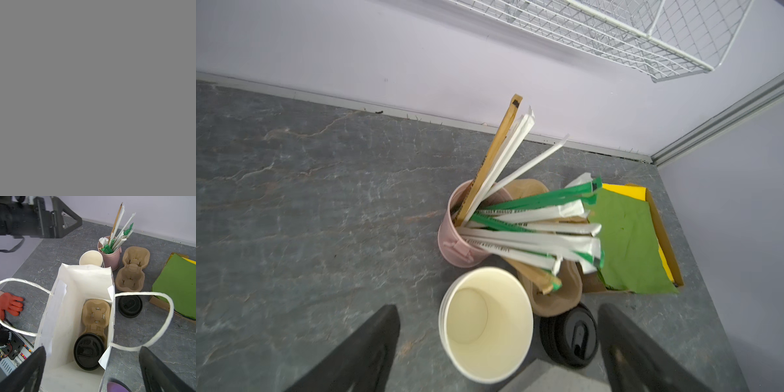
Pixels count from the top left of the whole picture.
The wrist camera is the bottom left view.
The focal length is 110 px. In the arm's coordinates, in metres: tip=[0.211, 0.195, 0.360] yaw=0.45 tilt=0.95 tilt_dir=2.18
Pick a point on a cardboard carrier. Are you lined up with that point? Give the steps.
Cardboard carrier: at (96, 311)
Where the gripper would land, going straight down: (103, 351)
Error right in the image ≈ -0.048 m
Error up in the image ≈ 0.133 m
Image right, in the arm's axes = (cos(yaw), sin(yaw)) = (cos(0.45), sin(0.45)) = (0.900, 0.435)
Image up, in the arm's axes = (-sin(yaw), cos(yaw)) = (-0.435, 0.900)
Move = error right · image right + error up · image up = -0.048 · (0.900, 0.435) + 0.133 · (-0.435, 0.900) = (-0.101, 0.099) m
Target = tip + move = (0.211, 0.195) + (-0.101, 0.099) = (0.110, 0.294) m
Length of the move = √((-0.101)² + 0.099²) = 0.141 m
Lined up (within 0.02 m)? 0.141 ≥ 0.02, so no
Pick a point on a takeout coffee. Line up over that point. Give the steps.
Takeout coffee: at (88, 351)
Where the gripper would land, going straight down: (103, 351)
Error right in the image ≈ -0.053 m
Error up in the image ≈ -0.002 m
Image right, in the arm's axes = (cos(yaw), sin(yaw)) = (cos(0.45), sin(0.45)) = (0.900, 0.435)
Image up, in the arm's axes = (-sin(yaw), cos(yaw)) = (-0.435, 0.900)
Move = error right · image right + error up · image up = -0.053 · (0.900, 0.435) + (-0.002) · (-0.435, 0.900) = (-0.047, -0.025) m
Target = tip + move = (0.211, 0.195) + (-0.047, -0.025) = (0.164, 0.170) m
Length of the move = √((-0.047)² + (-0.025)²) = 0.053 m
Already lined up (within 0.02 m)? 0.053 ≥ 0.02, so no
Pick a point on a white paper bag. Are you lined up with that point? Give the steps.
White paper bag: at (77, 277)
Where the gripper would land, going straight down: (103, 351)
Error right in the image ≈ -0.060 m
Error up in the image ≈ 0.160 m
Image right, in the arm's axes = (cos(yaw), sin(yaw)) = (cos(0.45), sin(0.45)) = (0.900, 0.435)
Image up, in the arm's axes = (-sin(yaw), cos(yaw)) = (-0.435, 0.900)
Move = error right · image right + error up · image up = -0.060 · (0.900, 0.435) + 0.160 · (-0.435, 0.900) = (-0.124, 0.118) m
Target = tip + move = (0.211, 0.195) + (-0.124, 0.118) = (0.087, 0.313) m
Length of the move = √((-0.124)² + 0.118²) = 0.171 m
Lined up (within 0.02 m)? 0.171 ≥ 0.02, so no
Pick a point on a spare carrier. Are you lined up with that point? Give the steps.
Spare carrier: at (131, 268)
Where the gripper would land, going straight down: (103, 351)
Error right in the image ≈ 0.112 m
Error up in the image ≈ 0.278 m
Image right, in the arm's axes = (cos(yaw), sin(yaw)) = (cos(0.45), sin(0.45)) = (0.900, 0.435)
Image up, in the arm's axes = (-sin(yaw), cos(yaw)) = (-0.435, 0.900)
Move = error right · image right + error up · image up = 0.112 · (0.900, 0.435) + 0.278 · (-0.435, 0.900) = (-0.020, 0.299) m
Target = tip + move = (0.211, 0.195) + (-0.020, 0.299) = (0.191, 0.494) m
Length of the move = √((-0.020)² + 0.299²) = 0.300 m
Lined up (within 0.02 m)? 0.300 ≥ 0.02, so no
